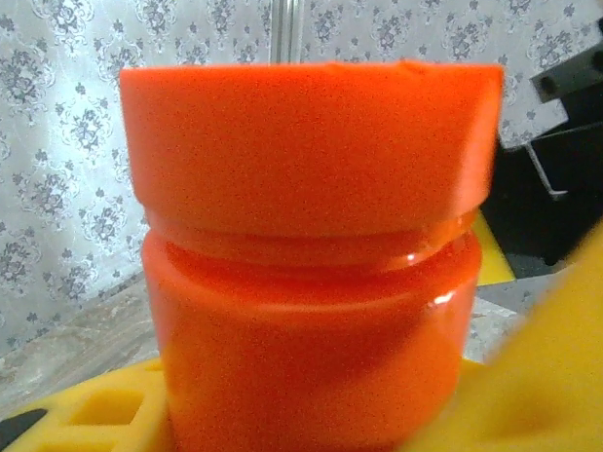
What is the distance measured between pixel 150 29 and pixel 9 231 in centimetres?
29.6

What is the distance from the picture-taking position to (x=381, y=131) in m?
0.040

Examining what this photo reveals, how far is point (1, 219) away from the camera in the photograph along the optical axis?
1.348 feet

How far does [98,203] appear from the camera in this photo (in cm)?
50.2

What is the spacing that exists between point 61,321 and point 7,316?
0.204 ft

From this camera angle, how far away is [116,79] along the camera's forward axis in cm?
47.0

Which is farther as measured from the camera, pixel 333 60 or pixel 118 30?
pixel 333 60

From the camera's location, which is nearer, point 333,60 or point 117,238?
point 117,238

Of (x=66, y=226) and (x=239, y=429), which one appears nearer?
(x=239, y=429)

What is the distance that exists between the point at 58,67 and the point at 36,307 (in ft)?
0.945

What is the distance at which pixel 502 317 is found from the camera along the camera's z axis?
1.866 feet

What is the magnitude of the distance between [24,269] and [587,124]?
53.7 cm

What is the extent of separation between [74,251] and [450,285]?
544mm

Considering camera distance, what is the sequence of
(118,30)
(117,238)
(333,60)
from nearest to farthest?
(118,30), (117,238), (333,60)

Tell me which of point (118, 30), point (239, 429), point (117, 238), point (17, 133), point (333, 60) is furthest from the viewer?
point (333, 60)

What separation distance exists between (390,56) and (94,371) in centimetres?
60.6

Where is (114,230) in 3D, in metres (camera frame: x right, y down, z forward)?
(-0.262, 0.006, 0.535)

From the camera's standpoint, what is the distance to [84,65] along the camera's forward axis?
43.3 cm

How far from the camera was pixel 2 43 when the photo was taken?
0.367 meters

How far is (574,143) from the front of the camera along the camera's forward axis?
0.103 m

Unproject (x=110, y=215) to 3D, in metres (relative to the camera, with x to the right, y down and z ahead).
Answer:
(-0.261, -0.014, 0.521)

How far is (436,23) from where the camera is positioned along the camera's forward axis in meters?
0.561

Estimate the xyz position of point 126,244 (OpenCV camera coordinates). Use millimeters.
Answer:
(-256, 26, 558)
